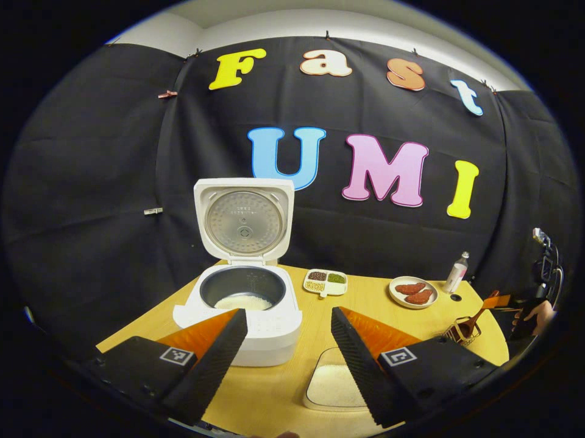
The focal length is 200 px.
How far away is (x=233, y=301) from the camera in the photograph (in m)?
0.478

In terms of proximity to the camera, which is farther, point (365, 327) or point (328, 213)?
point (328, 213)

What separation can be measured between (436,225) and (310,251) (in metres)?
0.587

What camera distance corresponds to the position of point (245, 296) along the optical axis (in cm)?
51.0

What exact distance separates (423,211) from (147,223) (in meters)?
1.281

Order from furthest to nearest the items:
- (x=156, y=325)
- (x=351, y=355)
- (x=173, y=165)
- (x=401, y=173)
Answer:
1. (x=173, y=165)
2. (x=401, y=173)
3. (x=156, y=325)
4. (x=351, y=355)

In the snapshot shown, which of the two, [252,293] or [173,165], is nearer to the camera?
[252,293]

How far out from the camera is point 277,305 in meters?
0.356

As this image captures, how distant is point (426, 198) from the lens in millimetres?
670

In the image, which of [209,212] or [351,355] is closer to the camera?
[351,355]

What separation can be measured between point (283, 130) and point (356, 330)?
0.786 m

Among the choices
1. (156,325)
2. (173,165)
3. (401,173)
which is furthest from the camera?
(173,165)

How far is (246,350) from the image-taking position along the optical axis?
246 mm

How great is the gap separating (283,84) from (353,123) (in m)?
0.357

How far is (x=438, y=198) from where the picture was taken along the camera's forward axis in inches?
25.84

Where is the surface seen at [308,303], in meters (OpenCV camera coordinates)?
(0.051, 0.303, 0.563)

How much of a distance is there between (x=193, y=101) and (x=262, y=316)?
1.052 metres

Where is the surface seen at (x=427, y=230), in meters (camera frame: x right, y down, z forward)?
(0.587, 0.054, 0.698)

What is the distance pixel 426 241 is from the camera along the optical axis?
2.319ft

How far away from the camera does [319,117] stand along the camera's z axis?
67.1 cm

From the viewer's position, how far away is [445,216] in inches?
26.17

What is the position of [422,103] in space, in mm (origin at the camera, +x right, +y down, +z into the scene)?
(562, -571, 546)

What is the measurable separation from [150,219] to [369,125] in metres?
1.114
